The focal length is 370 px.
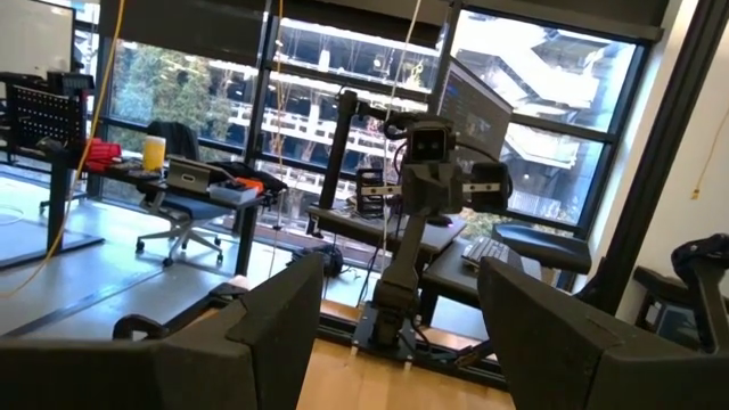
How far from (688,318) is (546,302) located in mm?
3838

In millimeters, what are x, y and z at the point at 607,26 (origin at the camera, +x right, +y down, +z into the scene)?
(1944, -1476, 2955)

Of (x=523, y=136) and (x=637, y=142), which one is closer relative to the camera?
(x=637, y=142)

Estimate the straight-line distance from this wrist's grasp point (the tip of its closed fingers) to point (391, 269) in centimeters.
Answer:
64.3

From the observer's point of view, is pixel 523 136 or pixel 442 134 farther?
pixel 523 136

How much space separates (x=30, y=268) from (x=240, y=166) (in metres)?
1.57

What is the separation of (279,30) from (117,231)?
2.36 m

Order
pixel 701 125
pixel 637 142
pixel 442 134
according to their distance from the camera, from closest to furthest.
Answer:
pixel 442 134
pixel 701 125
pixel 637 142

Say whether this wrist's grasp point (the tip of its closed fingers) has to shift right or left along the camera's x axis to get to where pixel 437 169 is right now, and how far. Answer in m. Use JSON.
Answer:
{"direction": "right", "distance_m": 0.080}

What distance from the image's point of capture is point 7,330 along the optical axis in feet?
6.00

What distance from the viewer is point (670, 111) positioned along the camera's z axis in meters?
0.60

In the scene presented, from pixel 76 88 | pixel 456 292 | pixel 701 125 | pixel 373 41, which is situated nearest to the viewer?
pixel 456 292

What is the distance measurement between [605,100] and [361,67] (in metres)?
2.18

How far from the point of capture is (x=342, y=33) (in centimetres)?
335.7

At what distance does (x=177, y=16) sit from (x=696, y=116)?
4340 millimetres

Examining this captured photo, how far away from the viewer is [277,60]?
3398mm

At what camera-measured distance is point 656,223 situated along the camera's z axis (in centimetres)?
275.8

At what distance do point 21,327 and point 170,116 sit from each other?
7.709 ft

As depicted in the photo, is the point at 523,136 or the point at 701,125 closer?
the point at 701,125

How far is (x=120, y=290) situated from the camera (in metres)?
2.41

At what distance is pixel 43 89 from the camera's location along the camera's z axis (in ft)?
6.52

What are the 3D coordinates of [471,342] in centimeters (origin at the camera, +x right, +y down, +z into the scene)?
(23.2, 30.1, 82.8)

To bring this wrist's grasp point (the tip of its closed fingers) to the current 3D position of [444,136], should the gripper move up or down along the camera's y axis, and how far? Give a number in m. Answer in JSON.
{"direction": "up", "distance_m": 0.119}

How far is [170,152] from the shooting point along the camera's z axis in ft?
9.55

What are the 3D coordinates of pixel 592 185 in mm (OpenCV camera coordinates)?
(2056, -216, 3344)

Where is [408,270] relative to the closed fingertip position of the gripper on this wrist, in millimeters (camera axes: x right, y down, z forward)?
(71, 105, 633)

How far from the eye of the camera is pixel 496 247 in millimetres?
1428
